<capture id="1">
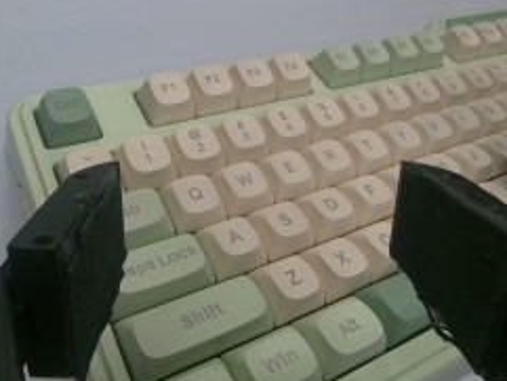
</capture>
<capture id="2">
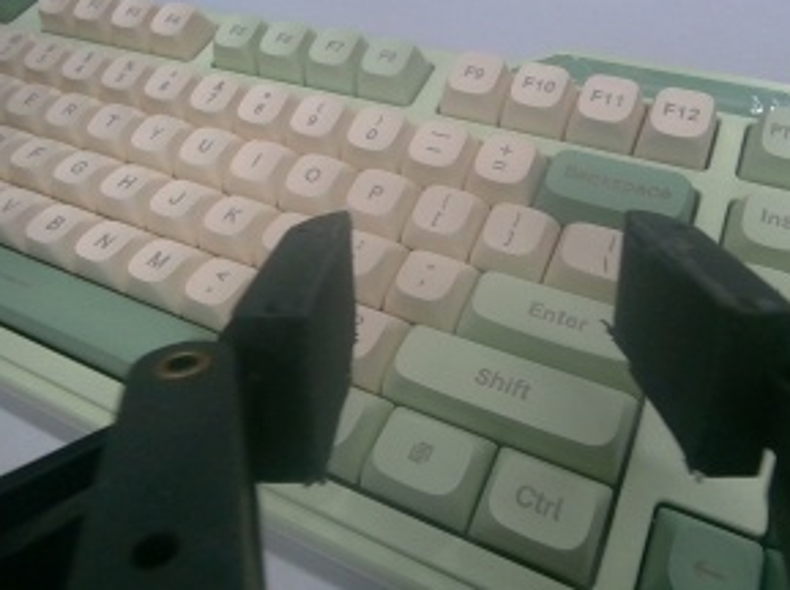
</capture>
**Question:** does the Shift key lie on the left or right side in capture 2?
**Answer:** right

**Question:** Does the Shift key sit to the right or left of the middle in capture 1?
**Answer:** left

